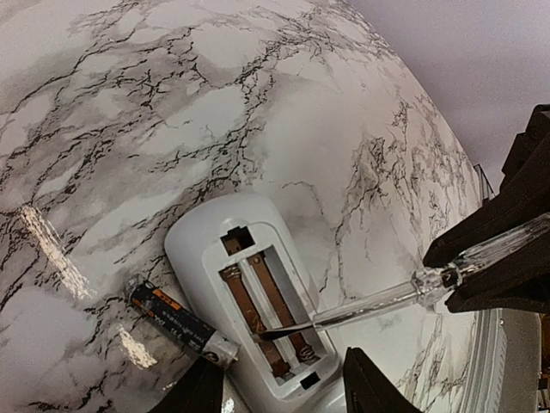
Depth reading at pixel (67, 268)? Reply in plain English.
Maybe 7.9 centimetres.

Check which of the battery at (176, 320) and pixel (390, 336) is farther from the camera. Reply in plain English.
That's pixel (390, 336).

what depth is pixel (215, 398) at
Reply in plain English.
Close to 8.1 centimetres.

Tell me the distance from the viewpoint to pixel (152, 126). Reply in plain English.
Looks like 11.7 centimetres.

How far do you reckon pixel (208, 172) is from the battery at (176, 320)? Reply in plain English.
It comes to 6.9 centimetres.

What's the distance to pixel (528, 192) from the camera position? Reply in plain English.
Maybe 7.4 centimetres.

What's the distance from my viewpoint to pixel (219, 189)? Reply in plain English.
I'd say 12.7 centimetres.

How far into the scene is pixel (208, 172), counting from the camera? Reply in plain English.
Roughly 12.6 centimetres.

